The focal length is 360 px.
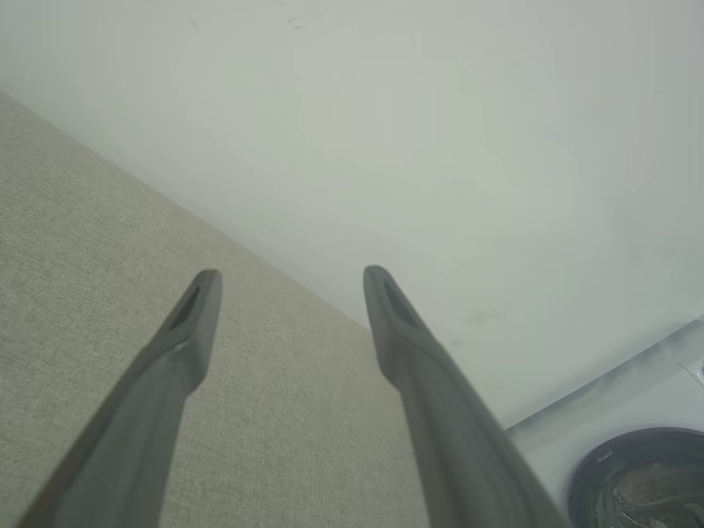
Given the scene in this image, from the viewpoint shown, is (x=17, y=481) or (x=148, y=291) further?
(x=148, y=291)

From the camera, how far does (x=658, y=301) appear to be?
1010 mm

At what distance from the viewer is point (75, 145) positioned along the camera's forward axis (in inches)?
13.47

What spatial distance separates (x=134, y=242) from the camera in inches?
11.80

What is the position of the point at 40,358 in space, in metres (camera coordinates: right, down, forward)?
(-0.174, 0.054, 0.179)

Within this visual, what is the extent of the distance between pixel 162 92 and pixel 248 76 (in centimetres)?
12.9

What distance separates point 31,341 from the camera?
180 millimetres

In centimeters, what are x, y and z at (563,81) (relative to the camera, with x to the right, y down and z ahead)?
(35.3, -30.7, 62.3)

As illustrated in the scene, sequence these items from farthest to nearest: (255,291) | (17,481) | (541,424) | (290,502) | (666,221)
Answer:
(541,424)
(666,221)
(255,291)
(290,502)
(17,481)

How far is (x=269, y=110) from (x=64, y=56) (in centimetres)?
29.2

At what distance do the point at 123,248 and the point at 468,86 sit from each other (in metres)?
0.56

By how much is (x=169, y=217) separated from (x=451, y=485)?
398 millimetres

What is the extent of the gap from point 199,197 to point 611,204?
2.713ft

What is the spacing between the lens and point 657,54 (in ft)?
2.06

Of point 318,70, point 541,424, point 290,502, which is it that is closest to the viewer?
point 290,502

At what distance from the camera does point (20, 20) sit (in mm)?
396

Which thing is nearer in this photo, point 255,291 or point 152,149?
point 255,291

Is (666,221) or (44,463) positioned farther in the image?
(666,221)

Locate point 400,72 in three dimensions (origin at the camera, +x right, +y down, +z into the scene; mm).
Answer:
(73, -296, 554)

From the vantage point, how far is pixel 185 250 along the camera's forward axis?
350mm

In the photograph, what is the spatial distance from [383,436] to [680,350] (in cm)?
108.0

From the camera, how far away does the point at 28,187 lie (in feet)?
0.82

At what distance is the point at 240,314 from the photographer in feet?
1.13
